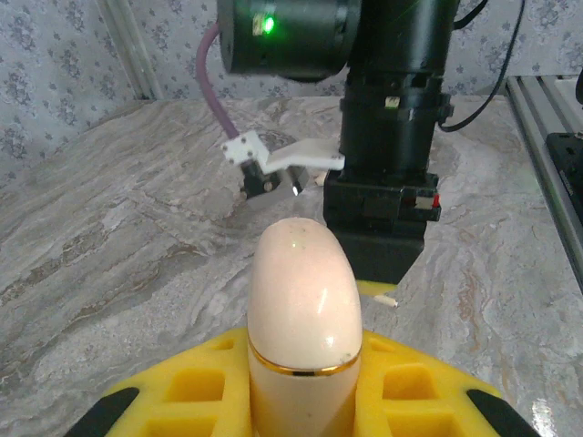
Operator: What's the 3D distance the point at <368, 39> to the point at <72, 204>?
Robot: 43 centimeters.
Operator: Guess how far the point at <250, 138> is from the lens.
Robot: 22 centimeters.
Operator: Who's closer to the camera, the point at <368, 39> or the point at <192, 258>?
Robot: The point at <368, 39>.
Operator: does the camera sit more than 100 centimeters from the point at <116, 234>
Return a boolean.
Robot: False
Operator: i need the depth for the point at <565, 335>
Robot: 26 centimeters.
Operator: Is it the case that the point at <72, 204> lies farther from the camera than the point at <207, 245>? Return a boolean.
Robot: True
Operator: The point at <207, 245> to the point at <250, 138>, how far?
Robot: 18 centimeters.
